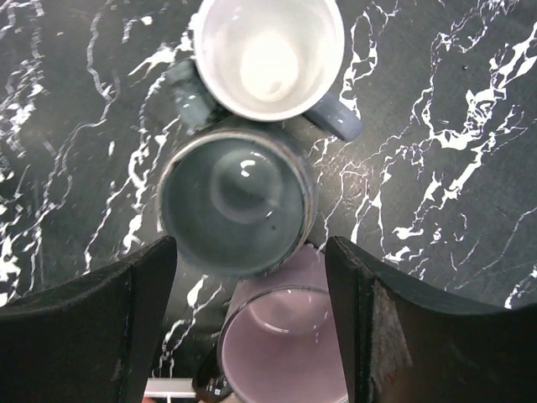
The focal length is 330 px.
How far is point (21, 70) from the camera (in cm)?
23.8
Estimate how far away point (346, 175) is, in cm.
25.1
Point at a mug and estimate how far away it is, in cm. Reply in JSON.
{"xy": [269, 56], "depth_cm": 22.6}
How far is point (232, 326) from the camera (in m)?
0.192
